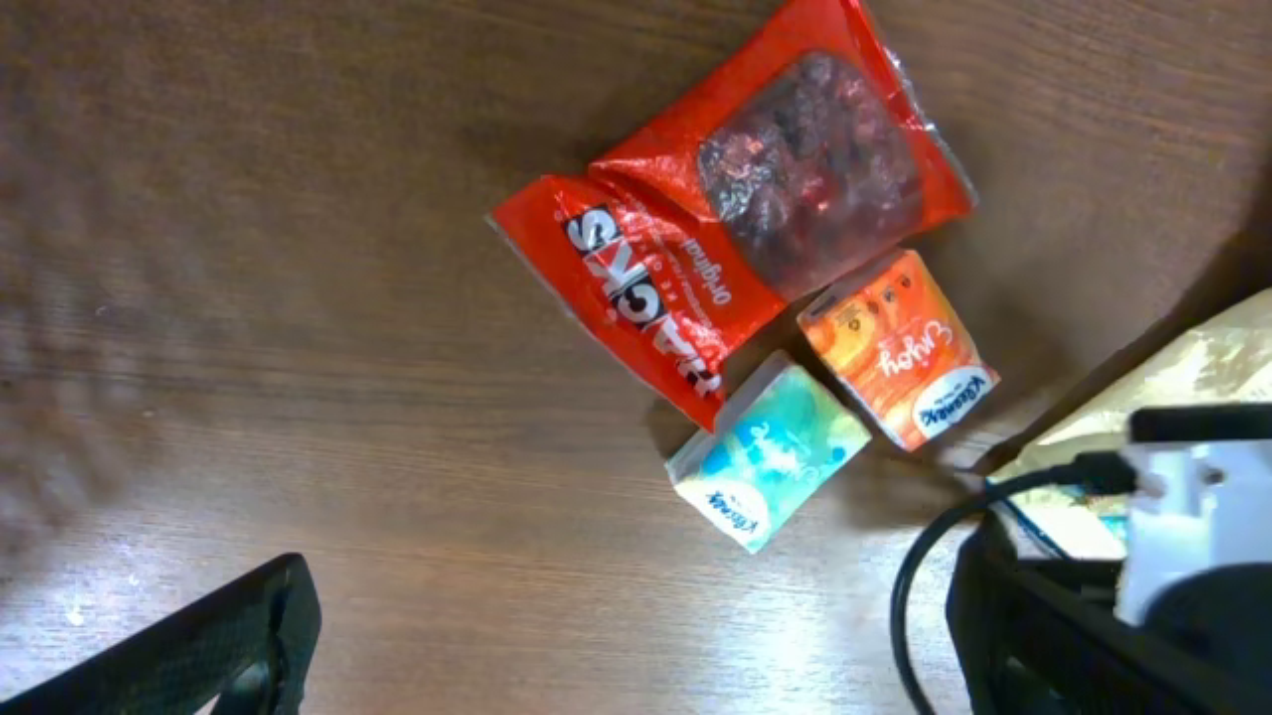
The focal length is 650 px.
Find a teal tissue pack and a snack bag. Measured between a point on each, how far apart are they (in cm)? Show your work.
Teal tissue pack: at (748, 473), depth ≈ 27.0 cm
Snack bag: at (792, 169), depth ≈ 23.3 cm
Gap across the image ≈ 11.7 cm
Depth gap = 27.0 - 23.3 = 3.7 cm
Total distance = √(gap across the image² + depth gap²) = √(11.7² + 3.7²) = 12.3 cm
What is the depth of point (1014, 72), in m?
0.264
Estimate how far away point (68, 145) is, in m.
0.234
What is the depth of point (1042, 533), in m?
0.303
